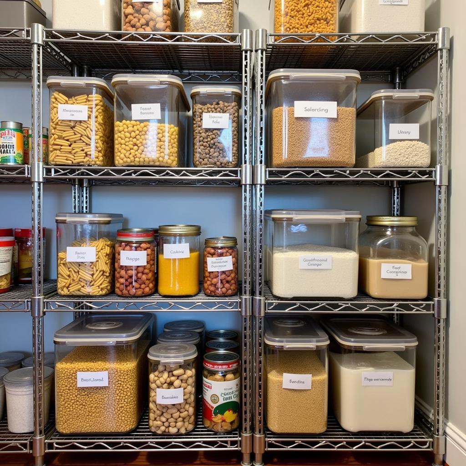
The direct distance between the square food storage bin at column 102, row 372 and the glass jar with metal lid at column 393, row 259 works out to 67.4 cm.
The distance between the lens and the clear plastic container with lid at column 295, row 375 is 98.1 cm.
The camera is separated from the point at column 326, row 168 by 100.0 cm.
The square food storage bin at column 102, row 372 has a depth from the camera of 98.4 cm.
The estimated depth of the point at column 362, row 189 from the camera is 121.7 cm.
